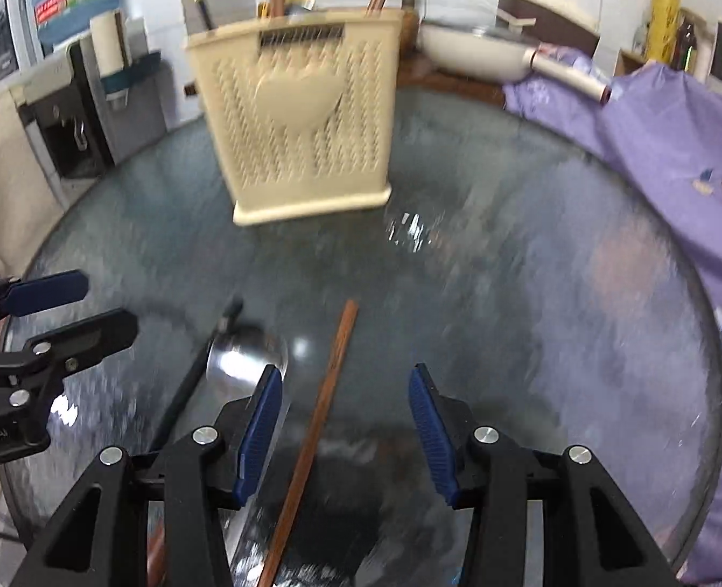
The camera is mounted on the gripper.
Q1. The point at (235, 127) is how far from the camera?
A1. roughly 19.6 cm

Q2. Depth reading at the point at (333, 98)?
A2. roughly 19.5 cm

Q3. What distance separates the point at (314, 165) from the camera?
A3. roughly 23.7 cm

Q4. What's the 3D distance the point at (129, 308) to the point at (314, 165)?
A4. roughly 18.0 cm

